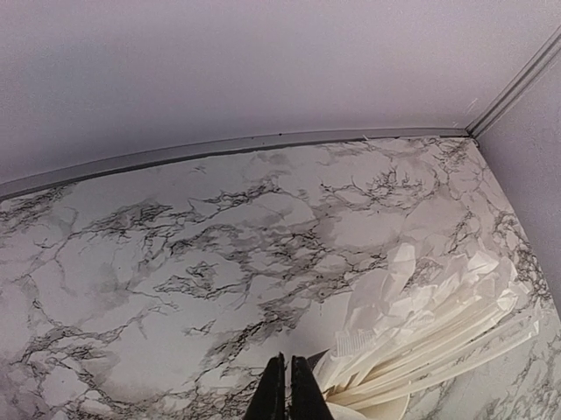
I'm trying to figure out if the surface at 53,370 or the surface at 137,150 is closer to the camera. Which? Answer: the surface at 53,370
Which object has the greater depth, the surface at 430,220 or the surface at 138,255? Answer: the surface at 430,220
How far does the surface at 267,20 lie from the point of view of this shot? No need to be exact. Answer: 0.27m
